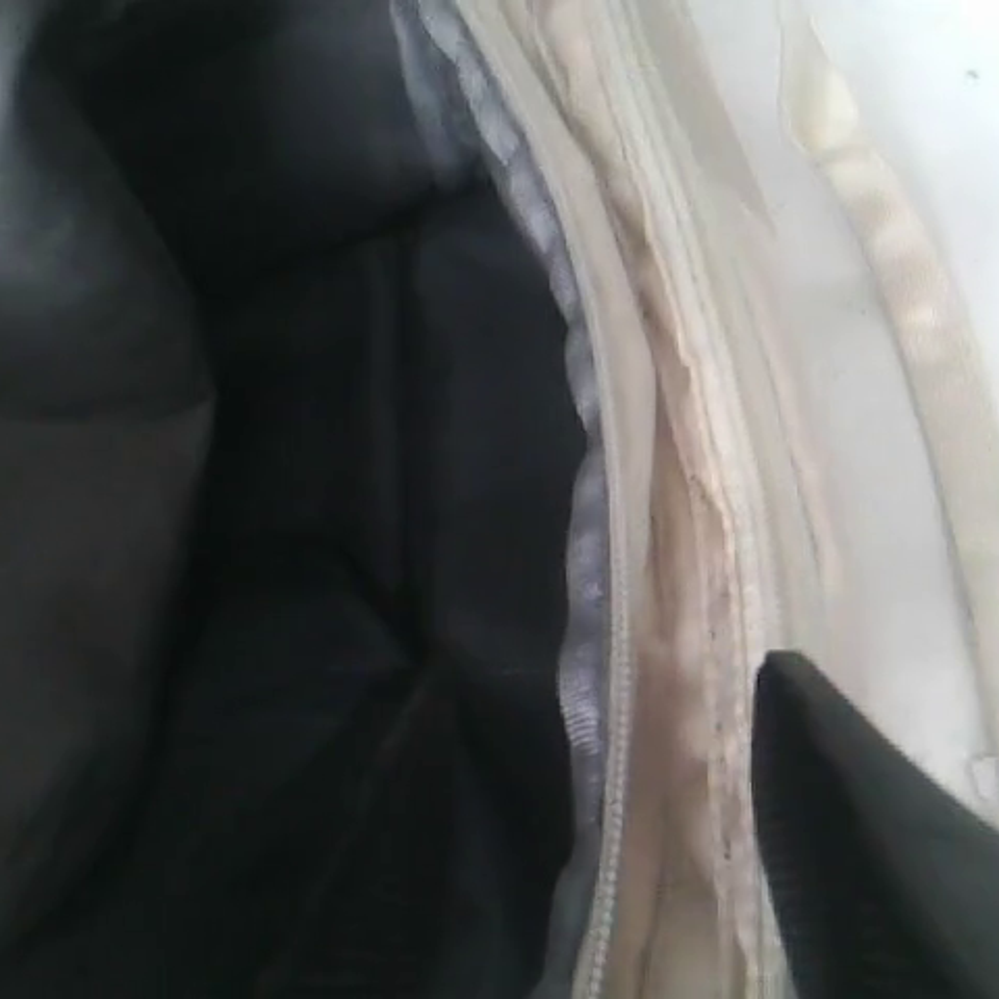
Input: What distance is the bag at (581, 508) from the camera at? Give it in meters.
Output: 0.163 meters
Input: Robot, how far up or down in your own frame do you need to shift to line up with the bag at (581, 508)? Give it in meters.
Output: up: 0.006 meters
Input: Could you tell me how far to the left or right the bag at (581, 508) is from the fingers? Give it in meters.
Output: left: 0.002 meters
